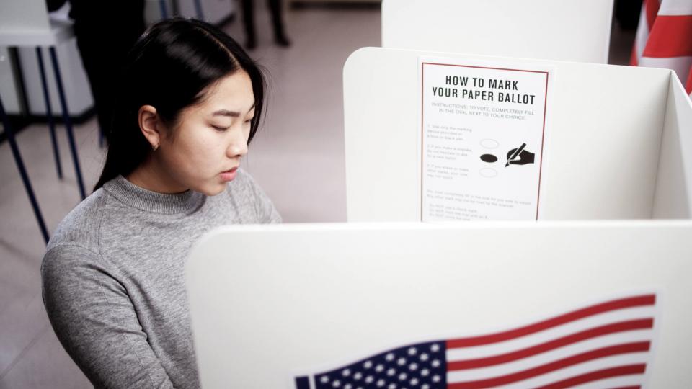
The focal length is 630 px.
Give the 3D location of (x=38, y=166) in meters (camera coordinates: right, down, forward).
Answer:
(-1.58, -0.15, 3.22)

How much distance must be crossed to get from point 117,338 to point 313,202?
6.30 ft

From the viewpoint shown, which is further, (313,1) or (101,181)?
(313,1)

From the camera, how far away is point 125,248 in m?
1.03

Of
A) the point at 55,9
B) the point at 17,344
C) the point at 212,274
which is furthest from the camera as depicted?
the point at 55,9

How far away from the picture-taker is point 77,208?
1.06 m

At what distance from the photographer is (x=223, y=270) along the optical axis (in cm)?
65

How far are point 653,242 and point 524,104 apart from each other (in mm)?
442

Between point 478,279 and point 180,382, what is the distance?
2.28 ft

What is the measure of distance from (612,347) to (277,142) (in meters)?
2.84

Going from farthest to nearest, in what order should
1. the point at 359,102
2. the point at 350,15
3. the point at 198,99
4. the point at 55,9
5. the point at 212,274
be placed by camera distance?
the point at 350,15, the point at 55,9, the point at 359,102, the point at 198,99, the point at 212,274

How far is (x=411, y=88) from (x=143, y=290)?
1.87 feet

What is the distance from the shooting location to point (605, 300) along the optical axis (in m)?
0.67

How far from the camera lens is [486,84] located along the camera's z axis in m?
1.03

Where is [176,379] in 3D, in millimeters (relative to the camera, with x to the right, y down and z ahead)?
(-305, 335, 1132)

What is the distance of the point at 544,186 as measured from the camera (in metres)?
1.08

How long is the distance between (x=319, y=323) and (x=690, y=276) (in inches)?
15.5

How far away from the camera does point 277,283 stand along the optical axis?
2.18ft

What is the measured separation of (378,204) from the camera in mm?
1208

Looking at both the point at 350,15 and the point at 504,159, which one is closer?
the point at 504,159

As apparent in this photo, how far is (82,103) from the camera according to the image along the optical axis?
12.0 ft

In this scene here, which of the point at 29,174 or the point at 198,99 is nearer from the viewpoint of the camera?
the point at 198,99

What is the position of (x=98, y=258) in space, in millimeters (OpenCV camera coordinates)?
(-390, 102, 987)
